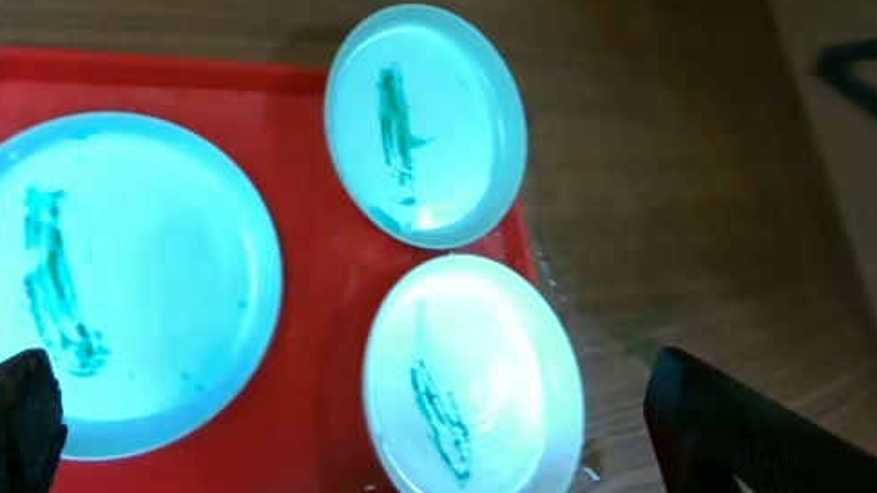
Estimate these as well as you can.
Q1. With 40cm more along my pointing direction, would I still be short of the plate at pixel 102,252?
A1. No.

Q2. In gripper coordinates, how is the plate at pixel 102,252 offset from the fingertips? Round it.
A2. 14cm to the left, 12cm down, 21cm forward.

